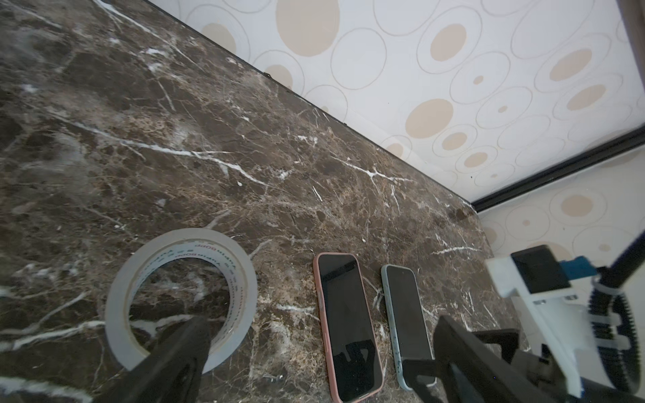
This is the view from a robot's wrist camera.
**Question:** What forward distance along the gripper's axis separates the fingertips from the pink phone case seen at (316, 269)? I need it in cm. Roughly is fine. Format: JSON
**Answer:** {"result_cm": 15}

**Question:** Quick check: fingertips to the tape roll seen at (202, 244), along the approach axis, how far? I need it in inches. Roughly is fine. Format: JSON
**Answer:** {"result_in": 4}

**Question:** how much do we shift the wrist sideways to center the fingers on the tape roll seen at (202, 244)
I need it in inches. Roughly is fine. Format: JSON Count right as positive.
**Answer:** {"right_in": -4}

